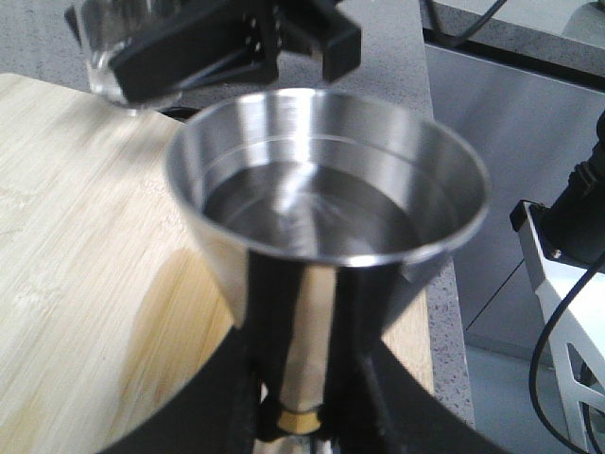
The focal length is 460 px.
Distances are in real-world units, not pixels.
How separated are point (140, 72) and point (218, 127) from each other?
0.127 meters

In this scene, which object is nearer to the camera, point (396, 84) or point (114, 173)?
point (114, 173)

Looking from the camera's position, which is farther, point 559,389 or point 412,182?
point 559,389

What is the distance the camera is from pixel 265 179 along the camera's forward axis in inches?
4.11

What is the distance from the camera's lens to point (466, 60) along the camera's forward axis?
2.335 feet

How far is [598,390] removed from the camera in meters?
0.357

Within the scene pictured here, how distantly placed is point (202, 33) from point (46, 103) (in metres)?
0.139

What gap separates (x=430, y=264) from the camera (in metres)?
0.061

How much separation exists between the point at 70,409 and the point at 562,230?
0.396 meters

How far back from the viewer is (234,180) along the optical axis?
99mm

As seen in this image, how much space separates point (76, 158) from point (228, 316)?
0.129m

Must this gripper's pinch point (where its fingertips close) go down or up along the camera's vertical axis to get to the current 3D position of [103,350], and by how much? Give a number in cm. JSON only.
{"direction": "down", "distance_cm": 2.2}

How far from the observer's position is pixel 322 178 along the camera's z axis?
0.108 m

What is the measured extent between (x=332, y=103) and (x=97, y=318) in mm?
144

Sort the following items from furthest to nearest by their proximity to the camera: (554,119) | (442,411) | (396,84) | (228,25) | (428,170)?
(554,119) > (396,84) > (228,25) > (428,170) > (442,411)

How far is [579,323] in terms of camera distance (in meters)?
0.356

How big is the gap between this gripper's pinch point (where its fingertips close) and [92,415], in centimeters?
9.6

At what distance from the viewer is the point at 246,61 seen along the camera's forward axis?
0.220m

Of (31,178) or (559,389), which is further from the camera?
(559,389)

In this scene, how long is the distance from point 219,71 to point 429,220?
153mm

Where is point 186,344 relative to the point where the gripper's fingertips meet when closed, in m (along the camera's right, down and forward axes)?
(-0.047, 0.023, 0.074)

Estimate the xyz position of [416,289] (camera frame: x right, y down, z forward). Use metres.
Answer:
(0.016, 0.012, 0.067)

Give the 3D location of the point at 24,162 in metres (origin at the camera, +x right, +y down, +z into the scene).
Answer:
(-0.146, -0.024, 0.246)

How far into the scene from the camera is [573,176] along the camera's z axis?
15.72 inches

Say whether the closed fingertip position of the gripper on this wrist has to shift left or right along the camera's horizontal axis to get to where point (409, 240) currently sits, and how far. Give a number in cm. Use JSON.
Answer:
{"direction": "right", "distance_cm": 2.3}

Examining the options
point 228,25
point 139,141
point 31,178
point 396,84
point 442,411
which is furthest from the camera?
point 396,84

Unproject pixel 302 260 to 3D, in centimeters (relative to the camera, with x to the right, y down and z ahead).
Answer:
(0.0, 0.6, 5.6)
